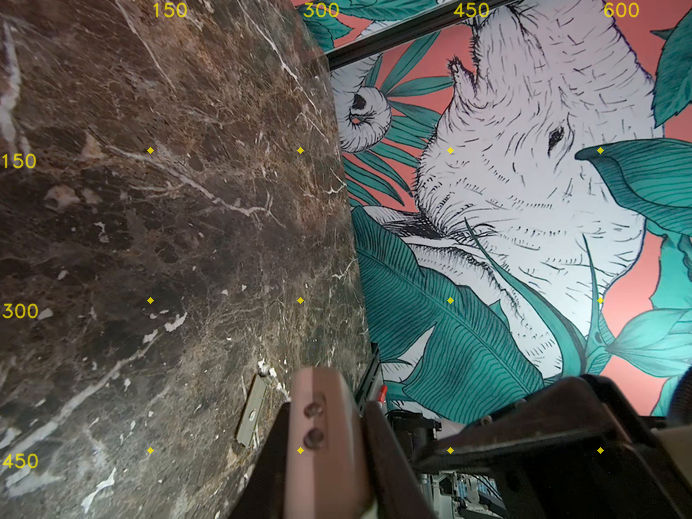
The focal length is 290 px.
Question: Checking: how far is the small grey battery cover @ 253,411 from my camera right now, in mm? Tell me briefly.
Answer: Somewhere near 284 millimeters.

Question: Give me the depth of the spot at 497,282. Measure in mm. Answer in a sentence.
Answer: I'd estimate 724 millimeters.

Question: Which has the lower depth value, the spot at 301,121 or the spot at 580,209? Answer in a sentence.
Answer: That's the spot at 301,121.

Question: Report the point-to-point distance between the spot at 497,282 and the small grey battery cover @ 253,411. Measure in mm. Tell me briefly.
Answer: About 638 millimeters apart.

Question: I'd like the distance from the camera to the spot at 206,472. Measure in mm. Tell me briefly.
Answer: Somewhere near 227 millimeters.

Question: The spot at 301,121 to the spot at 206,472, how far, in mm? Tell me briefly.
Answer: Straight line: 466 millimeters.

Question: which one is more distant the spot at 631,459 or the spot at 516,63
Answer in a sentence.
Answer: The farther one is the spot at 516,63.

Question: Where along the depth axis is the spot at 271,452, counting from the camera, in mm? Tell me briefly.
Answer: Looks like 68 millimeters.

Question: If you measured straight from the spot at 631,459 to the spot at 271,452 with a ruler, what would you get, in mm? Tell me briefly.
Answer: 139 millimeters

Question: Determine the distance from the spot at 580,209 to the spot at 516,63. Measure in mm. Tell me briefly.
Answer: 337 millimeters

